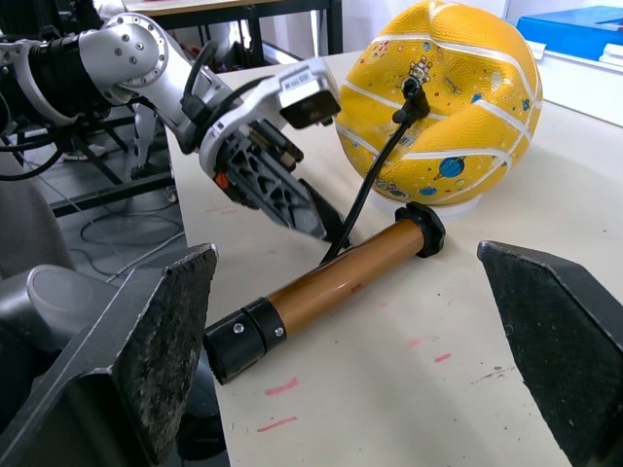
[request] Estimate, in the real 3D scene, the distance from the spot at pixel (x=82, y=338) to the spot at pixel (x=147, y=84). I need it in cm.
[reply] 28.4 centimeters
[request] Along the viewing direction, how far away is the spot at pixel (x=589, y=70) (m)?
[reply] 0.476 meters
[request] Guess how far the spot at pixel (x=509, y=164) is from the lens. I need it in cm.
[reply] 29.7 centimeters
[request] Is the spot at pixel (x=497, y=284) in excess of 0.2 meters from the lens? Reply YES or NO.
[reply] NO
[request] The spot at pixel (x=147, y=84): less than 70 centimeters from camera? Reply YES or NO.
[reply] YES
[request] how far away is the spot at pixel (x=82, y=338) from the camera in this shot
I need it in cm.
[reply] 6.1 centimeters
